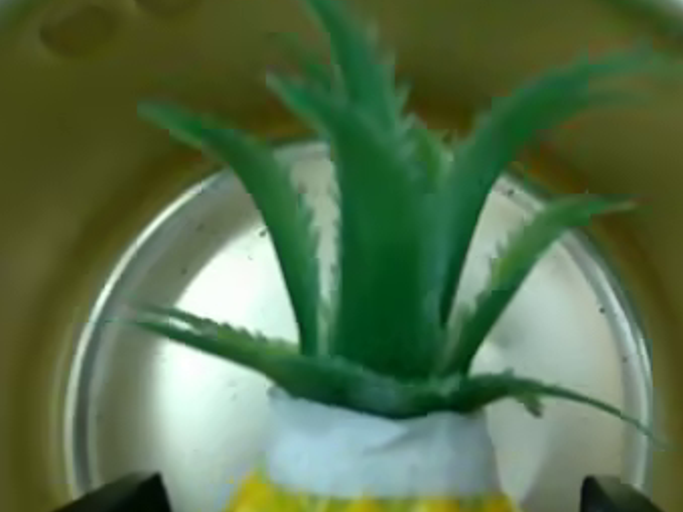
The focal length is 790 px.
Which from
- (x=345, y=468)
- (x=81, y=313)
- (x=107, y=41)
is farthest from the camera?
(x=81, y=313)

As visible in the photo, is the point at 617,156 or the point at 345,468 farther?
the point at 617,156

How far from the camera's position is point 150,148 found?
15.3cm

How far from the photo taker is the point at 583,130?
0.457ft

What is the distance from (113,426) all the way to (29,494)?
0.02m

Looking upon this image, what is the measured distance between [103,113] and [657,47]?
0.09 meters

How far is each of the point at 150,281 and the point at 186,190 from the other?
0.02 metres

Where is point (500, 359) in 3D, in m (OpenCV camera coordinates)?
(0.033, 0.022, 0.161)

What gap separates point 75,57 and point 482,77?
0.06 meters

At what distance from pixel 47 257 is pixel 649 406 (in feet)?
0.39

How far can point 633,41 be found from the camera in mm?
112

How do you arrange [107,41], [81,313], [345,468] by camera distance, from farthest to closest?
[81,313] > [107,41] > [345,468]

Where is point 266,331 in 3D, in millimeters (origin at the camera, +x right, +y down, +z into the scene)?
(-15, 16, 166)

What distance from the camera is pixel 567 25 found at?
0.12m

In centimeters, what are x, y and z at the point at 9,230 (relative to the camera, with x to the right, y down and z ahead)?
(-5.4, -0.4, 13.8)

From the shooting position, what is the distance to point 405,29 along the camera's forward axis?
13.0 centimetres

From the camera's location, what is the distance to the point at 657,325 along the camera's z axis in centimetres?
14.9

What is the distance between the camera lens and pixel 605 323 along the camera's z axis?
15.8cm

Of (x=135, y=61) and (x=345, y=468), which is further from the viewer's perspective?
(x=135, y=61)

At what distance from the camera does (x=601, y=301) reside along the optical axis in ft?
0.52

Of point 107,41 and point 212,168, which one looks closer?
point 107,41

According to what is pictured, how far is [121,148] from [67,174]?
0.034 ft

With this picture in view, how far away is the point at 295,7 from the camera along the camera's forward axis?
0.13m
